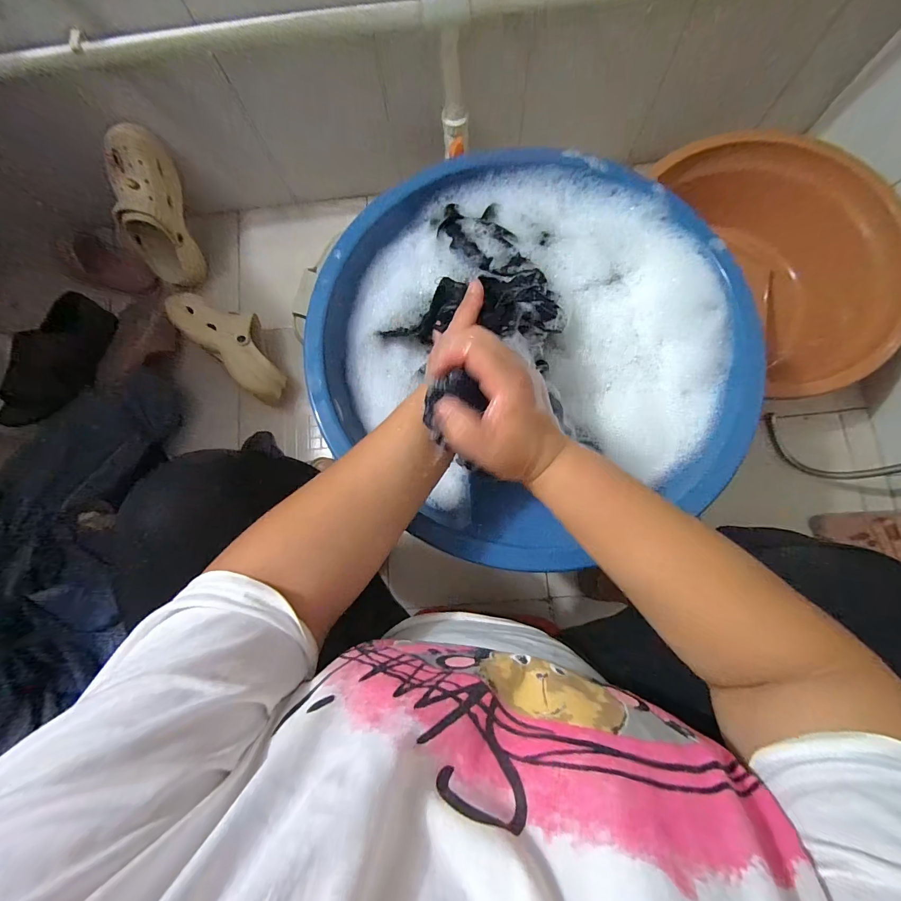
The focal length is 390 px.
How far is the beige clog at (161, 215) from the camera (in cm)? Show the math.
Opposite edges: (125, 122), (178, 288)
Real size ≈ 33.7 cm
Apparent size = √((178 - 125)² + (288 - 122)²) = 174 px
Distance from the camera = focal length · real size / apparent size = 390 · 33.7 / 174 = 75.5 cm
